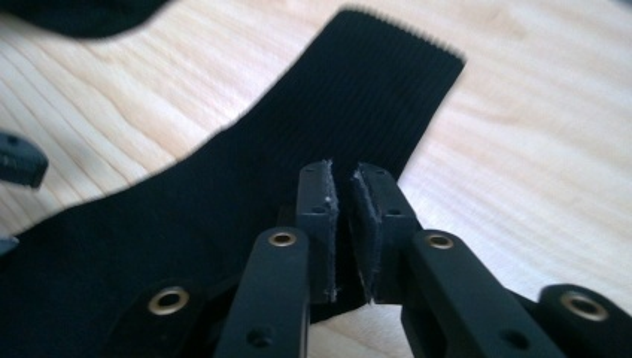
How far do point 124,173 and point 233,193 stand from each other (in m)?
0.05

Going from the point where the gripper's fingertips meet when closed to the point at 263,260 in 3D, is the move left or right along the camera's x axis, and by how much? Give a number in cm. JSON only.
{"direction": "left", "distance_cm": 1.9}

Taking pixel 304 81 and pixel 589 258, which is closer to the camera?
pixel 589 258

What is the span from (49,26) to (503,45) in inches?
9.84

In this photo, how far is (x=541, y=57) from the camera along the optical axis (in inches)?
6.86

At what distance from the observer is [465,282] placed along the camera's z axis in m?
0.06

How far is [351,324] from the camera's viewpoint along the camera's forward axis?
0.11m

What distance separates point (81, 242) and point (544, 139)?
7.96 inches

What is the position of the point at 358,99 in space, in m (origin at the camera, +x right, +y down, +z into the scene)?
(0.021, -0.038, 0.156)

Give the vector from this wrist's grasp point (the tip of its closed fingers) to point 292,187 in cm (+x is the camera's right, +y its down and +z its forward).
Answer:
(-1.7, -0.3, 1.0)

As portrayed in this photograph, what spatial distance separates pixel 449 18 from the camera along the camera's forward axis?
0.19 m

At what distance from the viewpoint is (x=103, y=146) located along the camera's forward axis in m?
0.14

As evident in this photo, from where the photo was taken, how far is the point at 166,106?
0.507 feet

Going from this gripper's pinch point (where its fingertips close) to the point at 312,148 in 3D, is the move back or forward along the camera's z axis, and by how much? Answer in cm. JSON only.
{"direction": "forward", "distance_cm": 2.2}

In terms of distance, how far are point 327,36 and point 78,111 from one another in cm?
13.0

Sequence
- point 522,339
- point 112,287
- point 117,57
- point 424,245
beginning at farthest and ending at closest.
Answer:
point 117,57
point 112,287
point 424,245
point 522,339

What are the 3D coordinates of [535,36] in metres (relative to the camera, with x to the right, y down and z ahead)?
(0.125, -0.080, 0.182)

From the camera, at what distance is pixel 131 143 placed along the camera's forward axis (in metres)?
0.14

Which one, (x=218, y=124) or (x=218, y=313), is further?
(x=218, y=124)

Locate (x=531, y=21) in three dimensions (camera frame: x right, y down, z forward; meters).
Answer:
(0.126, -0.092, 0.187)

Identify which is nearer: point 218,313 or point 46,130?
point 218,313

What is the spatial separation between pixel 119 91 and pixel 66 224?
0.07 metres

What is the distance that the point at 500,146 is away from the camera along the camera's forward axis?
0.484 feet

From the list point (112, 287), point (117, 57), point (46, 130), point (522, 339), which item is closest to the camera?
point (522, 339)

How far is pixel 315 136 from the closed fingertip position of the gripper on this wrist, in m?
0.04

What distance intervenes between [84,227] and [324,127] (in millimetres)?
104

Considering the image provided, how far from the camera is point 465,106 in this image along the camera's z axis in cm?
15.8
